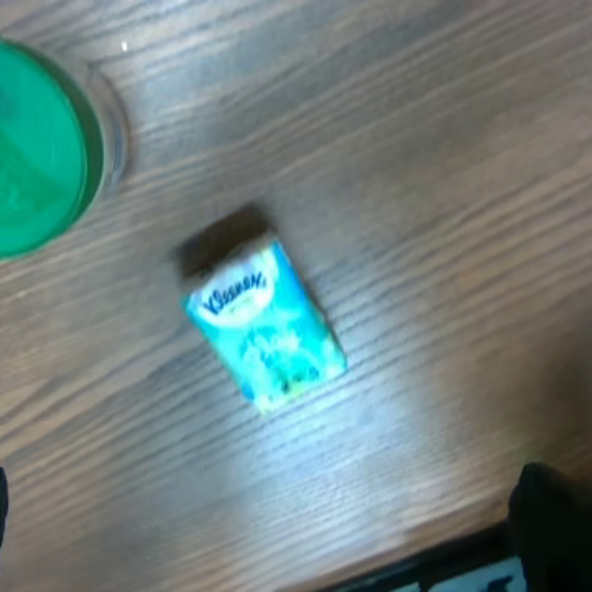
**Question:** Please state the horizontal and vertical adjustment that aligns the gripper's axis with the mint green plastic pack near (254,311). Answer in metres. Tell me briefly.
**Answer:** Move 0.001 metres to the right and 0.039 metres down.

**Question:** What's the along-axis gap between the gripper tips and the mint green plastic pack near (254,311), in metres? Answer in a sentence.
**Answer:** Along where the gripper points, the separation between its tips and the mint green plastic pack near (254,311) is 0.141 metres.

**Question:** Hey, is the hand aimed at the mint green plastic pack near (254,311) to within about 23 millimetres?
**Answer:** No

